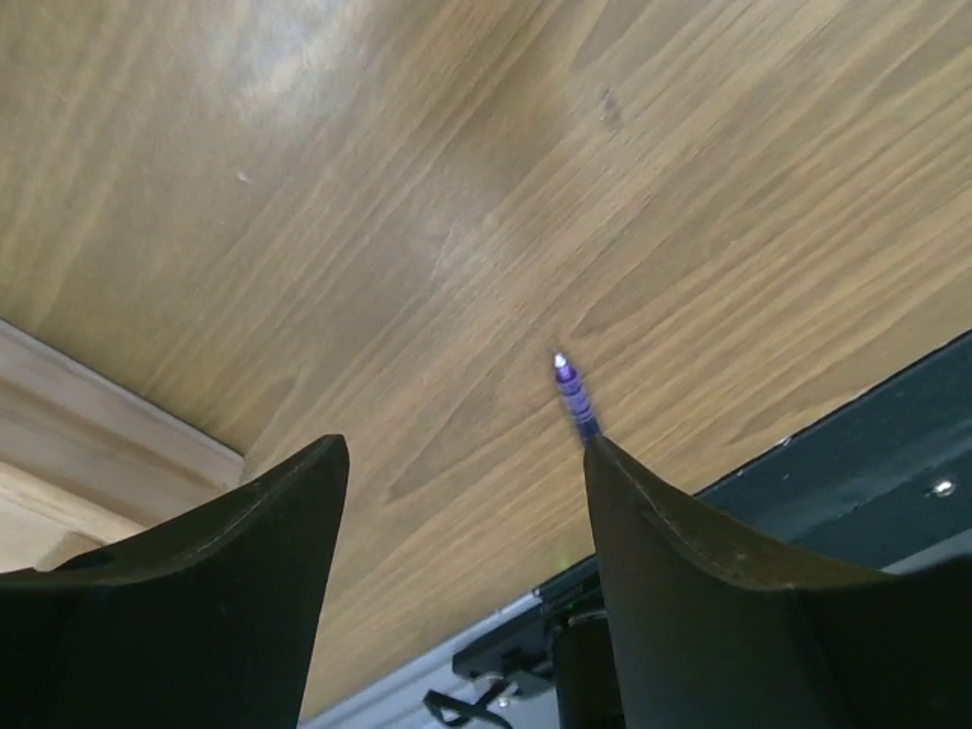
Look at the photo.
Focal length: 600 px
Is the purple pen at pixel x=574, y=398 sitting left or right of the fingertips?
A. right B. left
A.
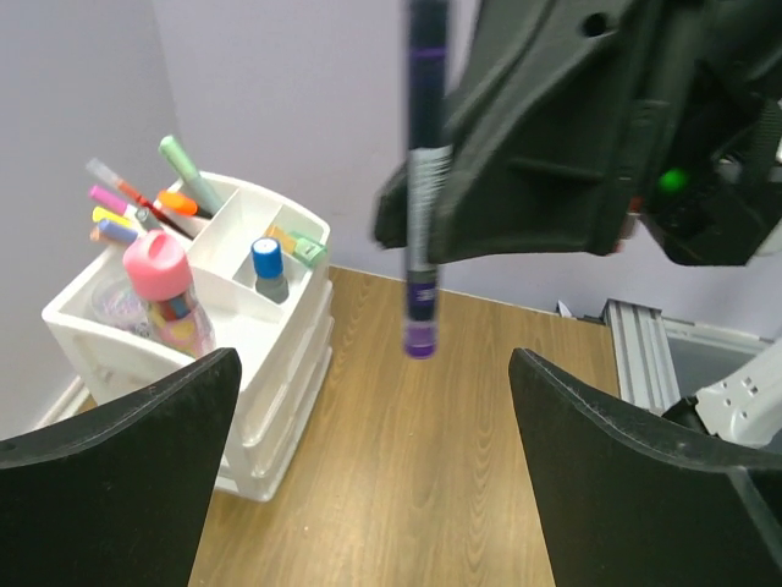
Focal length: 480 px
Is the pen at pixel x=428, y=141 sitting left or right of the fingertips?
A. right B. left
A.
